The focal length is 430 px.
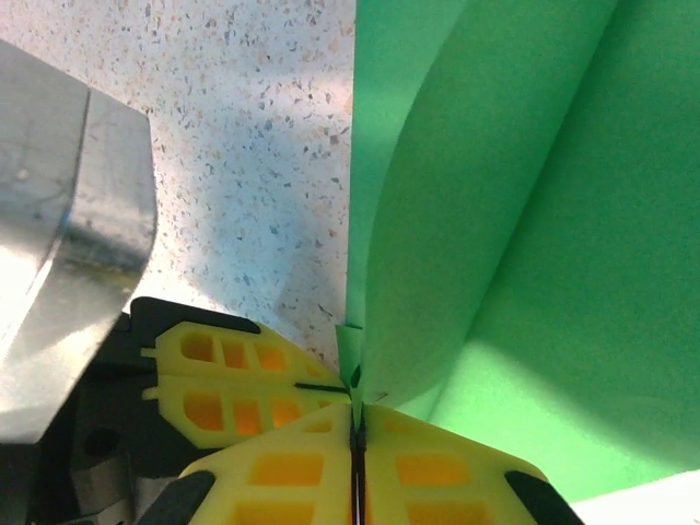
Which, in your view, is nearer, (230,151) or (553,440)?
(553,440)

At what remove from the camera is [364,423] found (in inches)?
3.11

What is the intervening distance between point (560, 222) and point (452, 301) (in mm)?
28

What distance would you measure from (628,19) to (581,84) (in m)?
0.012

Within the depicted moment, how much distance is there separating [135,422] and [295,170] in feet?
0.279

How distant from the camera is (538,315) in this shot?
97 mm

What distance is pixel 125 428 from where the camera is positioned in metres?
0.090

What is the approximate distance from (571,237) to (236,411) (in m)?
0.089

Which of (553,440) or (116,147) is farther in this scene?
(553,440)

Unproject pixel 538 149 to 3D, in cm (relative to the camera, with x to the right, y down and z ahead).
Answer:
(3.7, -2.3, 8.5)

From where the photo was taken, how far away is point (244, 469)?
0.064 meters

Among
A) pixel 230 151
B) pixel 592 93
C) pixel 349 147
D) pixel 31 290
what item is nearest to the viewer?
pixel 31 290

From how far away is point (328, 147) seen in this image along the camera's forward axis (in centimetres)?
12.9

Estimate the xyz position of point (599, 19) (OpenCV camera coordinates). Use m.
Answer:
(0.044, -0.044, 0.076)

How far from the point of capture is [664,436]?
0.087 meters

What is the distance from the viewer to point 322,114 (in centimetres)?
12.8

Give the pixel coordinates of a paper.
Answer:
[514,252]

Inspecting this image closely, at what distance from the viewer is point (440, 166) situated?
0.073 m
